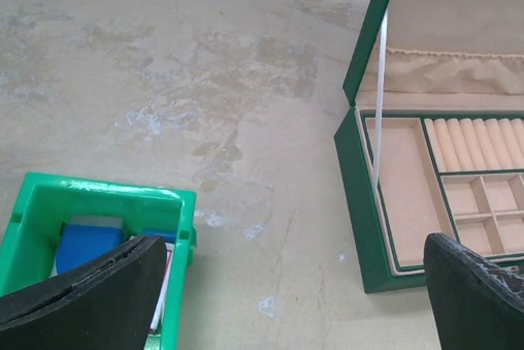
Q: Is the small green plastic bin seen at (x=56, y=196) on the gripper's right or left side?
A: Left
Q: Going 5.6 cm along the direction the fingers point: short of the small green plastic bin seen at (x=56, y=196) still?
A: Yes
